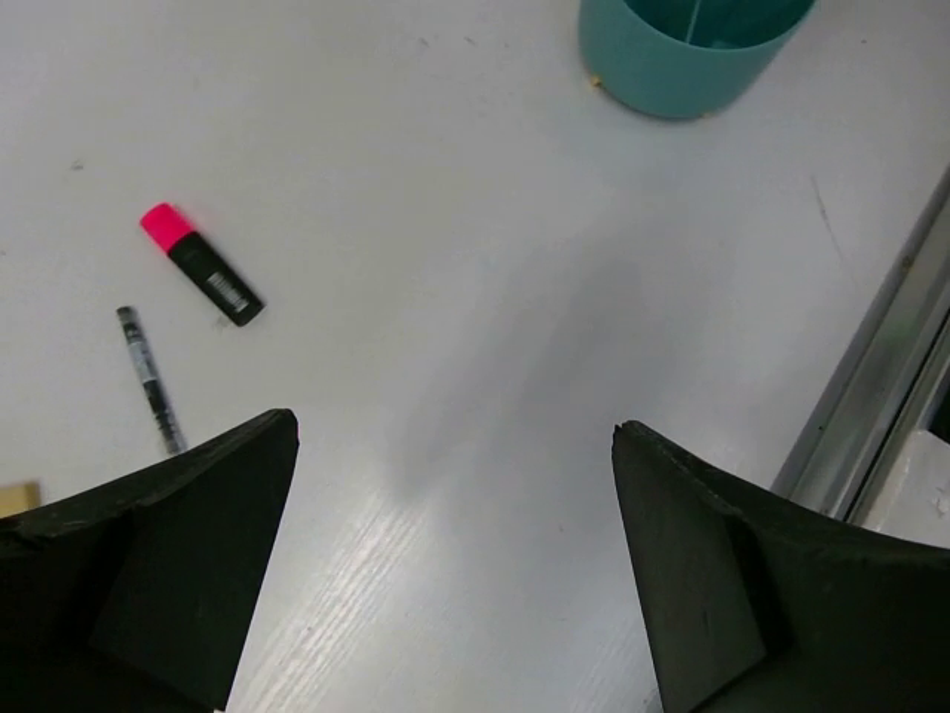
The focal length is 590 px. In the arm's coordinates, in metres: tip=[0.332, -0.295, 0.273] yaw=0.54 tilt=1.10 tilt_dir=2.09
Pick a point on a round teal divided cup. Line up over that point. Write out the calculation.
Round teal divided cup: at (674, 58)
Spot straight below the gripper: (454, 467)
Error right in the image ≈ 0.137 m
Error up in the image ≈ 0.255 m
Image right, in the arm's axes = (cos(yaw), sin(yaw)) = (cos(0.54), sin(0.54)) = (0.858, 0.514)
Image up, in the arm's axes = (-sin(yaw), cos(yaw)) = (-0.514, 0.858)
Move = error right · image right + error up · image up = 0.137 · (0.858, 0.514) + 0.255 · (-0.514, 0.858) = (-0.014, 0.289) m
Target = tip + move = (0.332, -0.295) + (-0.014, 0.289) = (0.318, -0.006) m
Length of the move = √((-0.014)² + 0.289²) = 0.289 m
Lined up to begin with (within 0.02 m)? 0.289 ≥ 0.02, so no
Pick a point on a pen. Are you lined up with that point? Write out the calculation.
Pen: at (146, 372)
Spot straight below the gripper: (454, 467)
Error right in the image ≈ -0.214 m
Error up in the image ≈ 0.062 m
Image right, in the arm's axes = (cos(yaw), sin(yaw)) = (cos(0.54), sin(0.54)) = (0.858, 0.514)
Image up, in the arm's axes = (-sin(yaw), cos(yaw)) = (-0.514, 0.858)
Move = error right · image right + error up · image up = -0.214 · (0.858, 0.514) + 0.062 · (-0.514, 0.858) = (-0.215, -0.057) m
Target = tip + move = (0.332, -0.295) + (-0.215, -0.057) = (0.117, -0.352) m
Length of the move = √((-0.215)² + (-0.057)²) = 0.222 m
Lined up (within 0.02 m)? 0.222 ≥ 0.02, so no
